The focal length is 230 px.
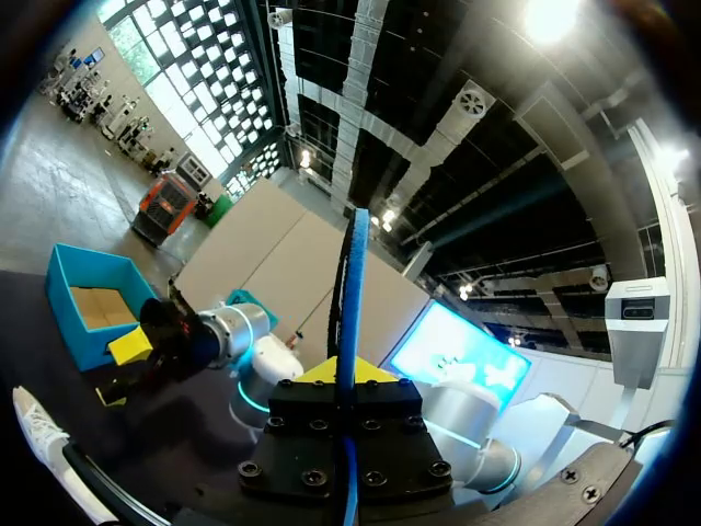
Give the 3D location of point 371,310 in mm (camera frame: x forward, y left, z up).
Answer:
(2092, -214, -384)

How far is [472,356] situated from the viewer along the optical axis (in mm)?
1520

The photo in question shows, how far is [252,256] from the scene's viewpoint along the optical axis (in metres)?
2.284

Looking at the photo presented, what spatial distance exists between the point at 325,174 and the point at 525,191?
717.6cm

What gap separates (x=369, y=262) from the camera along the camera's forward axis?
2.207 m

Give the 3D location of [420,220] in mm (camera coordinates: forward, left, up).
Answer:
(7953, -2578, 1724)

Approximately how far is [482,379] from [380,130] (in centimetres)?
608.3

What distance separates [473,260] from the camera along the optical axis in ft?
24.444

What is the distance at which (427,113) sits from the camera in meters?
4.395

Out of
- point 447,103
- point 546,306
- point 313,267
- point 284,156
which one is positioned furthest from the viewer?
point 284,156

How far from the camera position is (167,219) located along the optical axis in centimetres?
262.1

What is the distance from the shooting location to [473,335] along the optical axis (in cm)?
158.1

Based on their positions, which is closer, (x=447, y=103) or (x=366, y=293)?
(x=366, y=293)

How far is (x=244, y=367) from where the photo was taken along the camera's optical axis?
35.5 centimetres

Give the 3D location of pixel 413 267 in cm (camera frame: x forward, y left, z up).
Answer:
(797.6, -229.8, 2.8)

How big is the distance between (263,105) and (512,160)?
804.8 cm

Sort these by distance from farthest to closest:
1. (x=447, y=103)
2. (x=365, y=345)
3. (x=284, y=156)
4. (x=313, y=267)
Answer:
(x=284, y=156) > (x=447, y=103) > (x=313, y=267) > (x=365, y=345)

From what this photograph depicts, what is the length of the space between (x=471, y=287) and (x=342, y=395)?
980.6 cm

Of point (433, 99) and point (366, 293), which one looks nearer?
point (366, 293)

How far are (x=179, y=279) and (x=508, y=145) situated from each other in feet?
21.090

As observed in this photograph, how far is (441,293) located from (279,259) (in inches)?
330.38

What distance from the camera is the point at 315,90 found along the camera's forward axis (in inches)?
207.16

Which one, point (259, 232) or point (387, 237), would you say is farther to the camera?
point (387, 237)
